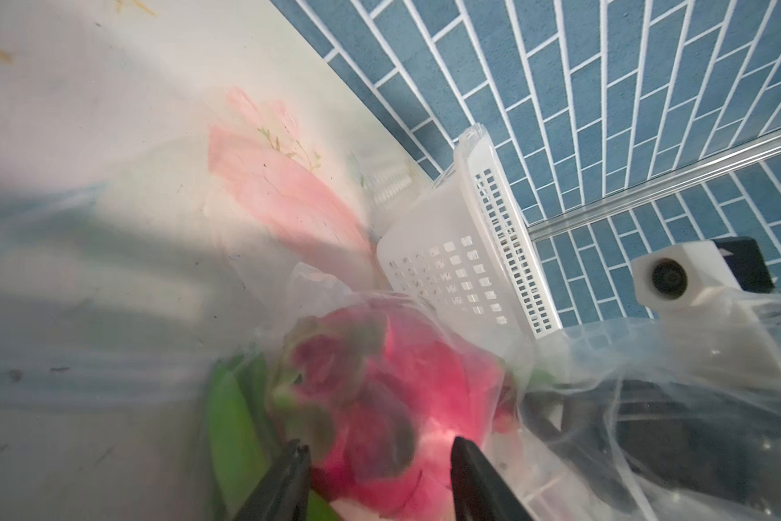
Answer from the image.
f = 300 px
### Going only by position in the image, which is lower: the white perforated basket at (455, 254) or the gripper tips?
the gripper tips

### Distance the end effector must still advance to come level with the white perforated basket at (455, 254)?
14.0 centimetres

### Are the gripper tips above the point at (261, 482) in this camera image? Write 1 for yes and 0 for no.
1

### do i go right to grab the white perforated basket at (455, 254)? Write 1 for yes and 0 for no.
1

